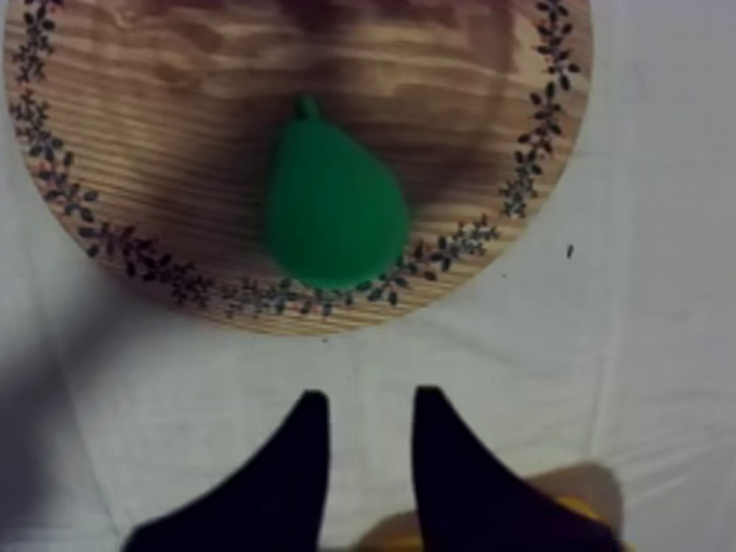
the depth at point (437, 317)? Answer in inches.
Maybe 12.5 inches.
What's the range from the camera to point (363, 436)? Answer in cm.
About 33.4 centimeters.
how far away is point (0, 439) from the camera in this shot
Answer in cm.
It's 29.5 centimeters away.
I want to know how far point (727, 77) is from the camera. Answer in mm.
It's roughly 300 millimeters from the lens.
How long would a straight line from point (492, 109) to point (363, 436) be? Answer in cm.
Around 20.2 centimeters.
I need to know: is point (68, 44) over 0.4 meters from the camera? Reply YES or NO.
NO.
